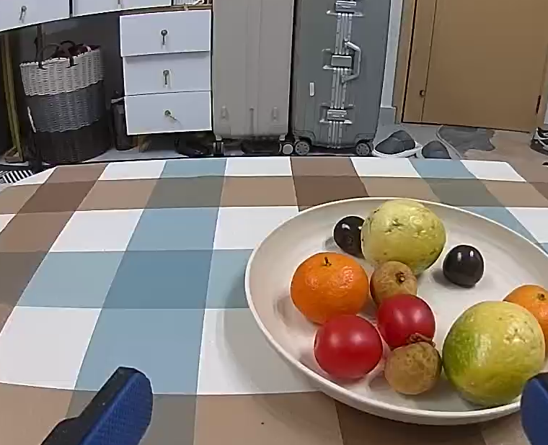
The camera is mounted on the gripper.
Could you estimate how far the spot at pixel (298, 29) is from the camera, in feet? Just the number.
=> 5.4
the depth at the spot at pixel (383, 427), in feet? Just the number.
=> 0.6
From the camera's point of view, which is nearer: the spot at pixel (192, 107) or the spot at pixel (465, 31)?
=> spot at pixel (192, 107)
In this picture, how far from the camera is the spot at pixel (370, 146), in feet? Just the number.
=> 6.1
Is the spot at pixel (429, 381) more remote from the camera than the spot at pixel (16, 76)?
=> No.
